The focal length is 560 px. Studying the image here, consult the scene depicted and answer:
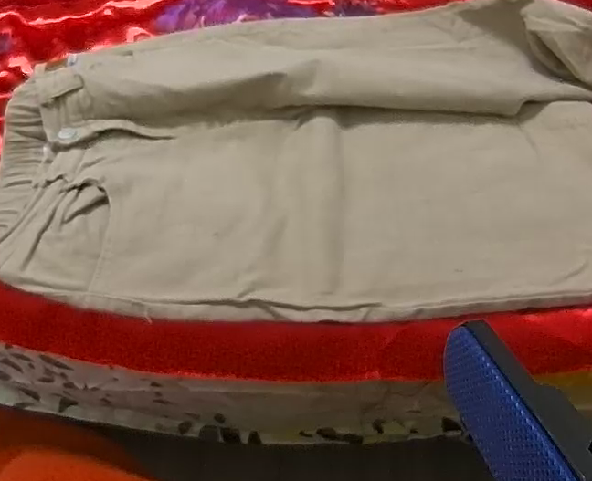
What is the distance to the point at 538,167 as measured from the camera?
1.516 feet

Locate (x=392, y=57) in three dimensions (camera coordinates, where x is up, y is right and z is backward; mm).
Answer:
(177, 99, -532)

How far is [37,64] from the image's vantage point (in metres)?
0.563

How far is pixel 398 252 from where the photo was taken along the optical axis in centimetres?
39.6

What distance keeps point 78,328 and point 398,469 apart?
55.3 cm

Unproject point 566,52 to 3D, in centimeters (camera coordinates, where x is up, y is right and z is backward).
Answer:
(18.3, 29.1, -51.8)

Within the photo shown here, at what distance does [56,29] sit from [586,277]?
0.626 m

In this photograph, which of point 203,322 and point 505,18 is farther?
point 505,18

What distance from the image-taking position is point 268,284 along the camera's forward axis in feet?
1.210

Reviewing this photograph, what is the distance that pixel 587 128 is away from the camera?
0.485m

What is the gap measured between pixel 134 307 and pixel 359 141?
0.237 m

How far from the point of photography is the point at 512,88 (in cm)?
50.8

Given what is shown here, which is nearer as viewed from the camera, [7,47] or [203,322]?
[203,322]

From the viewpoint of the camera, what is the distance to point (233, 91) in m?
0.474

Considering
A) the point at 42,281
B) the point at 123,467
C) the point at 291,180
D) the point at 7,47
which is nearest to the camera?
the point at 42,281

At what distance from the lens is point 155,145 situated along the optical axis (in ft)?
1.482

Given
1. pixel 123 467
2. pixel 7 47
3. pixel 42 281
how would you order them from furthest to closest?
1. pixel 7 47
2. pixel 123 467
3. pixel 42 281

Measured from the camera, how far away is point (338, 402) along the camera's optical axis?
1.440 ft

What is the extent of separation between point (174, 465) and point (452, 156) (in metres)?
0.554

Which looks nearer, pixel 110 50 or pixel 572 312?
pixel 572 312

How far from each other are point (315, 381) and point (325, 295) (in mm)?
81

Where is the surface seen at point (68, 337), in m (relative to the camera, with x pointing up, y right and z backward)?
(-0.072, -0.156, -0.368)

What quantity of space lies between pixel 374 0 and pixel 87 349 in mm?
524
